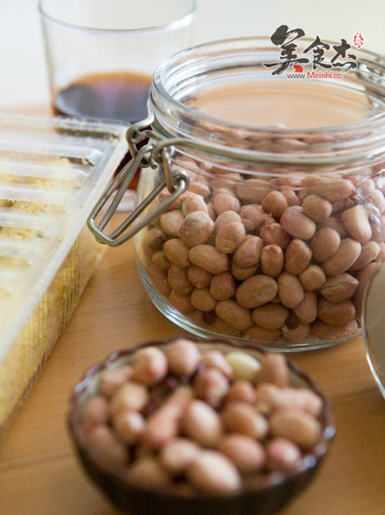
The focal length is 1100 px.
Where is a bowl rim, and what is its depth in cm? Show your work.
Location: (243, 491)
Edge pixels: (70, 403), (331, 440)
Size in pixels = sqrt((331 - 70)^2 + (440 - 403)^2) = 264 px
True size ≈ 8.2 cm
Depth = focal length * true size / size in pixels = 1100 * 8.2 / 264 = 34.2 cm
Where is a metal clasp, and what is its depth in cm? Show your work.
Location: (123, 181)
Edge pixels: (103, 241), (165, 144)
Size in pixels = sqrt((165 - 103)^2 + (241 - 144)^2) = 115 px
True size ≈ 4.5 cm
Depth = focal length * true size / size in pixels = 1100 * 4.5 / 115 = 43.0 cm
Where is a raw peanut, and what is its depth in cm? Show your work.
Location: (287, 399)
Edge pixels: (256, 395), (321, 403)
Size in pixels = sqrt((321 - 256)^2 + (403 - 395)^2) = 65 px
True size ≈ 2.1 cm
Depth = focal length * true size / size in pixels = 1100 * 2.1 / 65 = 35.5 cm
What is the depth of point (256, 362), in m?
0.37
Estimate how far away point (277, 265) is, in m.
0.41
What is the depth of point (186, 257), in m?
0.43
